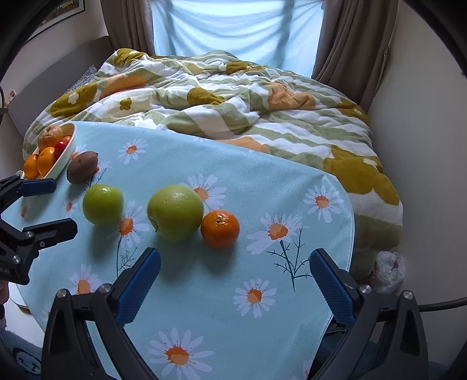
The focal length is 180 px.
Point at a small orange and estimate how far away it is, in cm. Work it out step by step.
Location: (219, 226)
Opposite edges: (200, 226), (239, 232)
Size in the image = sqrt((239 - 200)**2 + (232 - 226)**2) = 39 px
Physical size ~ 3.5 cm
Depth = focal length * physical size / size in the image = 180 * 3.5 / 39 = 16.2 cm
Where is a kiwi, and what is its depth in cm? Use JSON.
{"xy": [83, 167], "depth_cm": 19.3}
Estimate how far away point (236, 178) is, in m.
0.220
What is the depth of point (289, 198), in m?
0.209
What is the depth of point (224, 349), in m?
0.125
